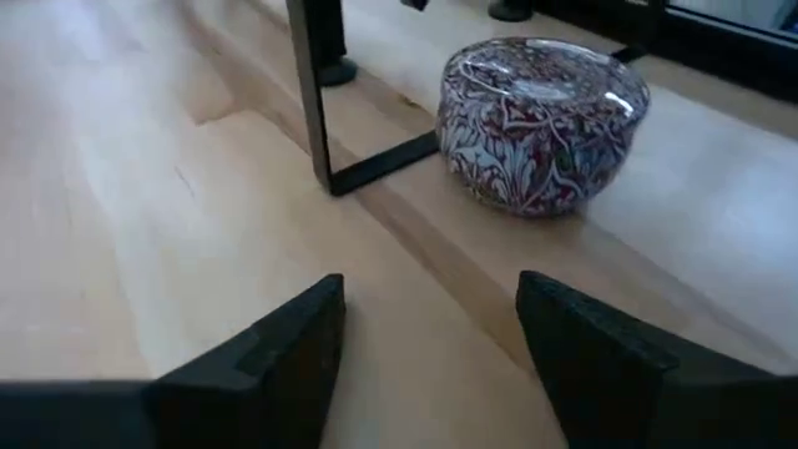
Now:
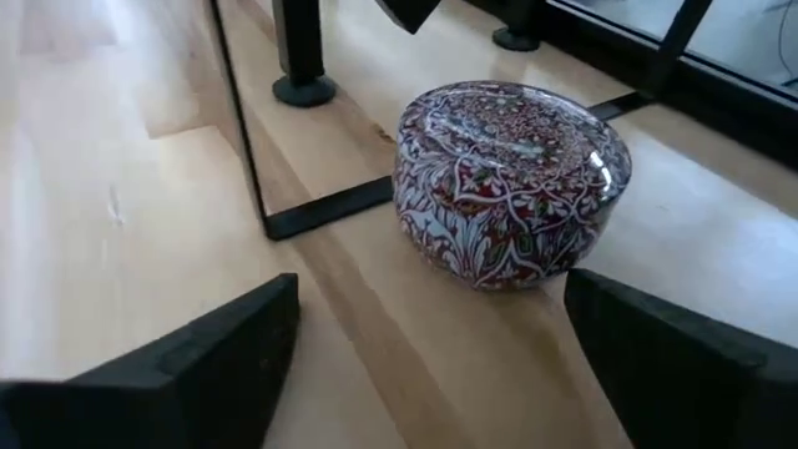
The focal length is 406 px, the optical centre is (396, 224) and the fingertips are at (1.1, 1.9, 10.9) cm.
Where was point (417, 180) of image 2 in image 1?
[467, 117]
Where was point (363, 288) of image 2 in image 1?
[424, 225]
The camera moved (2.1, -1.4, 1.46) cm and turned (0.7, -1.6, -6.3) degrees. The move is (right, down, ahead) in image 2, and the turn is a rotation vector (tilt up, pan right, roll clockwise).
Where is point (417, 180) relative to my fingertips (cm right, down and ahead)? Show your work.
Match in image 1: (467, 117)
Lens distortion: small
Without the rotation = (467, 117) rotated by (-0.7, 1.6, 6.3) degrees = (490, 131)
Parallax in x = 490 − 417 = 73 px
Pixels from centre = 490 − 396 = 94 px
Depth = (focal length × move right − pixels from centre × move ahead) / parallax = (406 × 2.1 − 94 × 1.46) / 73 = (852.6 − 137.24) / 73 = 715.36 / 73 = 9.8 cm
Right of the camera = (x − centre x) × depth / focal length = (417 − 396) × 9.8 / 406 = 0.5 cm
Down from the camera = (y − centre y) × depth / focal length = (180 − 224) × 9.8 / 406 = -1.1 cm
From the fingertips = (right, down, depth) − fingertips = (0.5, -1.1, 9.8) − (1.1, 1.9, 10.9) = (-0.6, -3.0, -1.1) cm
If I closed now, would that point be between the fingertips? no
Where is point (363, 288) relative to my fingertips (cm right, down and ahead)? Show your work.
Match in image 1: (424, 225)
Lens distortion: small
Without the rotation = (424, 225) rotated by (-0.7, 1.6, 6.3) degrees = (435, 234)
Parallax in x = 435 − 363 = 72 px
Pixels from centre = 435 − 396 = 39 px
Depth = (focal length × move right − pixels from centre × move ahead) / parallax = (406 × 2.1 − 39 × 1.46) / 72 = (852.6 − 56.94) / 72 = 795.66 / 72 = 11.1 cm
Right of the camera = (x − centre x) × depth / focal length = (363 − 396) × 11.1 / 406 = -0.9 cm
Down from the camera = (y − centre y) × depth / focal length = (288 − 224) × 11.1 / 406 = 1.7 cm
From the fingertips = (right, down, depth) − fingertips = (-0.9, 1.7, 11.1) − (1.1, 1.9, 10.9) = (-2.0, -0.2, 0.2) cm
If I closed now, would that point be between the fingertips? yes
